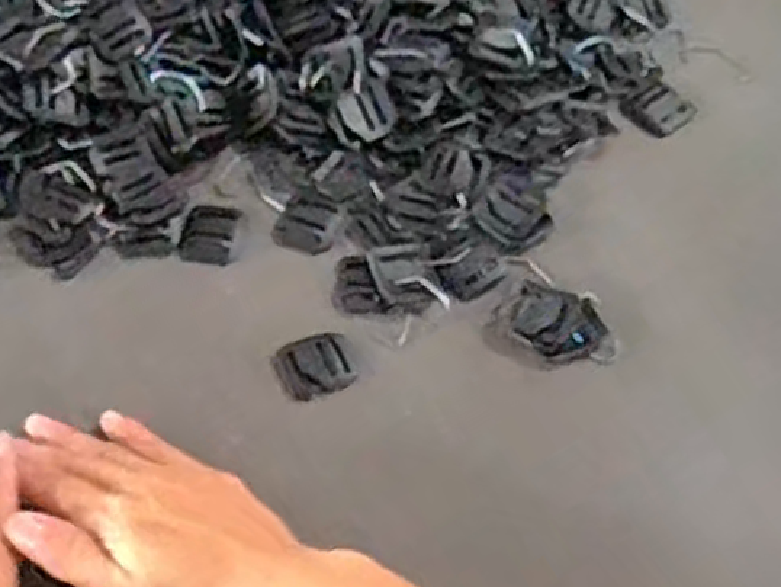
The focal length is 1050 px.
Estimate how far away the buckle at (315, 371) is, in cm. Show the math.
Endpoints: (276, 378), (350, 353)
Actual span ~ 3.6 cm
Span in pixels = sqrt((350 - 276)**2 + (378 - 353)**2) = 78 px
Distance from the camera = focal length * actual span / span in pixels = 1050 * 3.6 / 78 = 48.5 cm
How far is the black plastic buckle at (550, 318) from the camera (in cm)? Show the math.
Endpoints: (504, 326), (607, 326)
Actual span ~ 4.9 cm
Span in pixels = 607 - 504 = 103 px
Distance from the camera = focal length * actual span / span in pixels = 1050 * 4.9 / 103 = 50.0 cm
